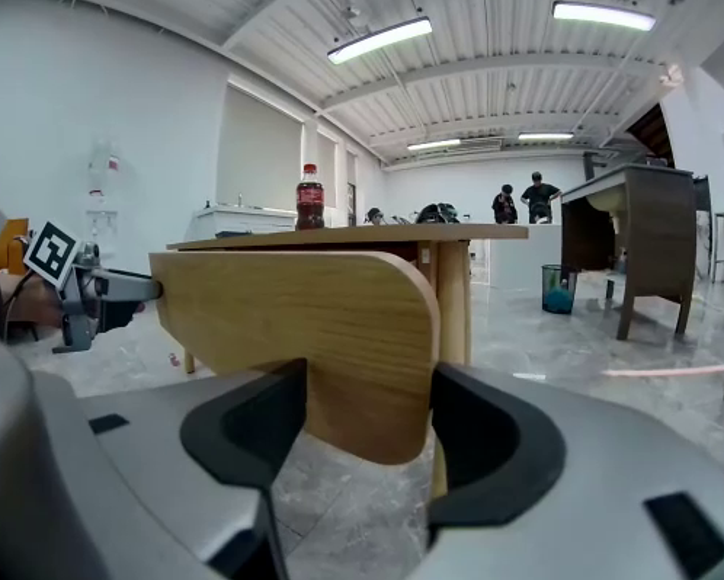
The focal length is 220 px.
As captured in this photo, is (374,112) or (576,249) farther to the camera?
(374,112)

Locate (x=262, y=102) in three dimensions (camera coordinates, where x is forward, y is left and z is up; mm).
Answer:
(2321, 1478, 2623)

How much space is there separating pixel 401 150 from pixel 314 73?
332.6cm

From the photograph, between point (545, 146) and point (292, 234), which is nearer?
point (292, 234)

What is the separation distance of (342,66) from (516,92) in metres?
2.93

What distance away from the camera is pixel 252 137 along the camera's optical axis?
2.35 metres

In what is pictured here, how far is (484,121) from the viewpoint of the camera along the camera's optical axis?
3.23m

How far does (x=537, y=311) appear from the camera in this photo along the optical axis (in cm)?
114.4

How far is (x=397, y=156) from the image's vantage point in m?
5.24

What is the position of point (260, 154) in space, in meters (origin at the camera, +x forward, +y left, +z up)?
(2.536, 1.424, 1.820)

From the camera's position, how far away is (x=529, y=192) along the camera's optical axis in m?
3.64

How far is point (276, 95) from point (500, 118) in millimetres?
4147

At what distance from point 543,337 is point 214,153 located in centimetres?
315.9

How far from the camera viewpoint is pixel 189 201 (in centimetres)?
177.2

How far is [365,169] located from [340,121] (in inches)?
60.33

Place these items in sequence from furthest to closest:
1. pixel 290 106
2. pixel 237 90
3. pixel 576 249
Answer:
1. pixel 290 106
2. pixel 237 90
3. pixel 576 249

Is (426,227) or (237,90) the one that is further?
(237,90)

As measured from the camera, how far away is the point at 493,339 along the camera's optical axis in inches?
35.63

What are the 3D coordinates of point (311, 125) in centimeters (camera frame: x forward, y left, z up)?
(310.2, 89.9, 278.7)

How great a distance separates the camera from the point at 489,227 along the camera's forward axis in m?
0.19

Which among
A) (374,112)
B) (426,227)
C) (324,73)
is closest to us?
(426,227)

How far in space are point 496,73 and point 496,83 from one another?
0.26m

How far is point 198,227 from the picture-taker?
5.996ft
